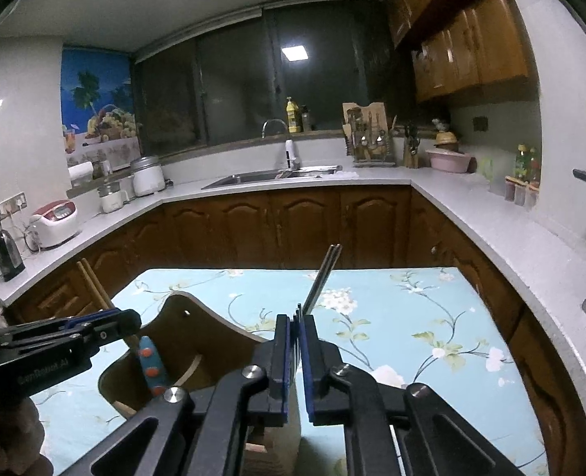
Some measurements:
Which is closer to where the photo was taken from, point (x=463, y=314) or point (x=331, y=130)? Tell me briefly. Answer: Point (x=463, y=314), it seems.
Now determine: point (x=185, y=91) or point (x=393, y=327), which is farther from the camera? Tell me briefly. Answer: point (x=185, y=91)
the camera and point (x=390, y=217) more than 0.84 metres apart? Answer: yes
